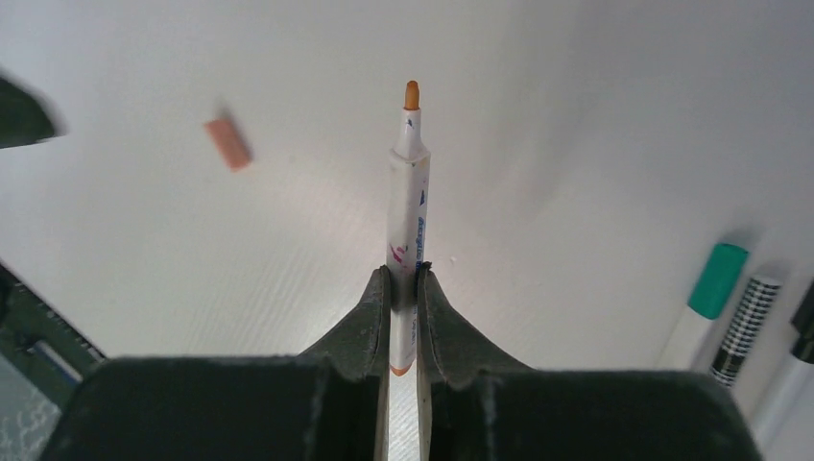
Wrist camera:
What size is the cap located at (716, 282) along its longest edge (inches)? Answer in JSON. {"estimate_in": 1.2}
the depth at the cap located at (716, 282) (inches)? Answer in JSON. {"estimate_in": 6.6}
